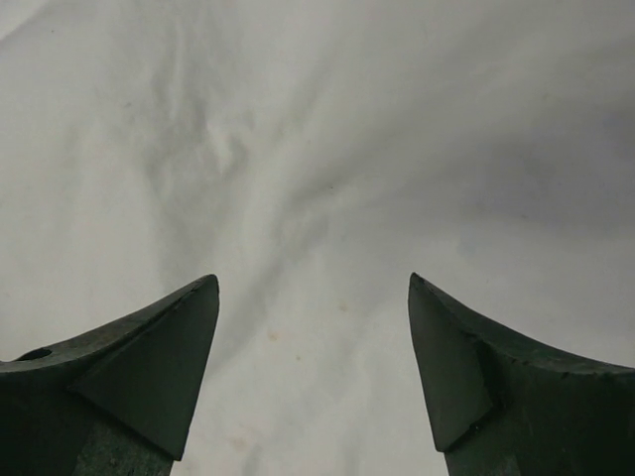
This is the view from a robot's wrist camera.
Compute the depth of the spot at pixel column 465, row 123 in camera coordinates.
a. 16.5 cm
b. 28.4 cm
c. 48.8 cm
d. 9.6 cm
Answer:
a
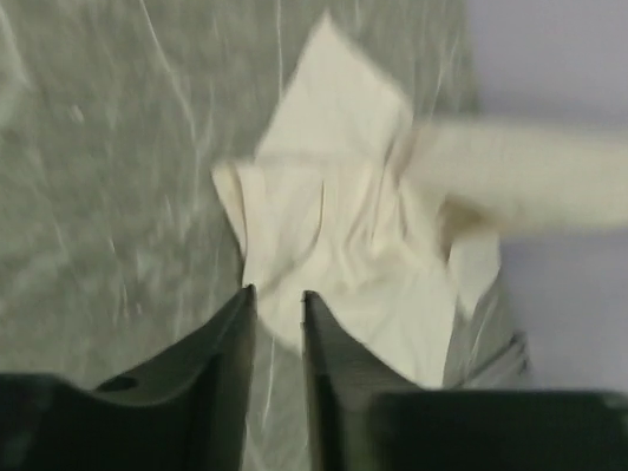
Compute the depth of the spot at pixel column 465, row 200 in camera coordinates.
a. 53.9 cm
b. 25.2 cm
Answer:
a
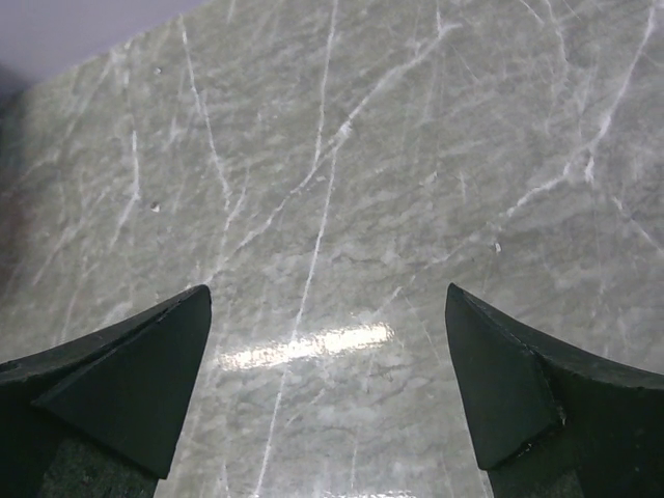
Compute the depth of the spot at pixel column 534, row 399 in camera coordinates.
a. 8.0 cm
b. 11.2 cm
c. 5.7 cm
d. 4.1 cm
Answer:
a
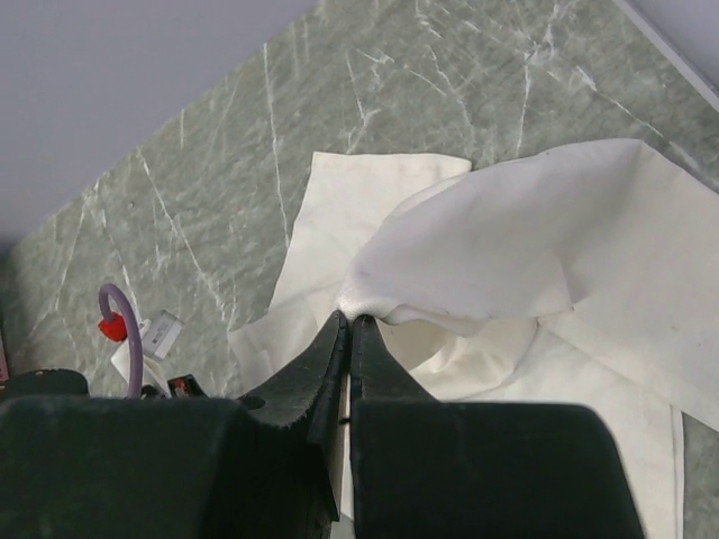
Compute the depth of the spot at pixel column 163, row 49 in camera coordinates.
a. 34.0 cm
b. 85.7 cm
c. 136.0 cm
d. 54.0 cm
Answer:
d
